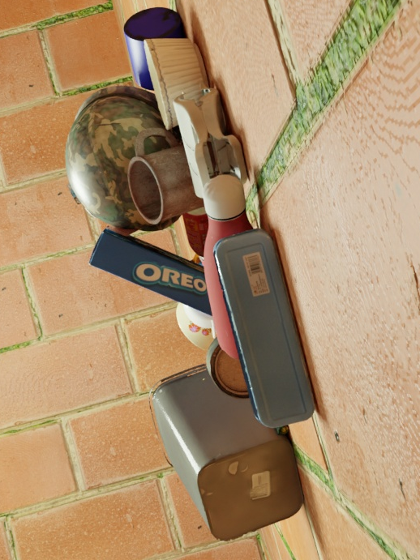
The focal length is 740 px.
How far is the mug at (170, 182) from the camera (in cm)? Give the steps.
Edges: (143, 130), (174, 218)
True span across the view: about 12.3 cm
Span in the image = sqrt((174 - 143)^2 + (218 - 130)^2) = 93 px
Distance = focal length * true span / span in the image = 740 * 12.3 / 93 = 97.9 cm
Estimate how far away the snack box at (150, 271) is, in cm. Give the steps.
Edges: (95, 244), (207, 292)
True span across the view: about 18.8 cm
Span in the image = sqrt((207 - 95)^2 + (292 - 244)^2) = 122 px
Distance = focal length * true span / span in the image = 740 * 18.8 / 122 = 114.0 cm
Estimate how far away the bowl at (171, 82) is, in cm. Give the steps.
Edges: (148, 39), (170, 130)
True span across the view: about 11.9 cm
Span in the image = sqrt((170 - 148)^2 + (130 - 39)^2) = 94 px
Distance = focal length * true span / span in the image = 740 * 11.9 / 94 = 93.7 cm
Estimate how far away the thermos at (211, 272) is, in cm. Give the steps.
Edges: (232, 175), (227, 355)
True span across the view: about 20.4 cm
Span in the image = sqrt((232 - 227)^2 + (355 - 175)^2) = 180 px
Distance = focal length * true span / span in the image = 740 * 20.4 / 180 = 83.9 cm
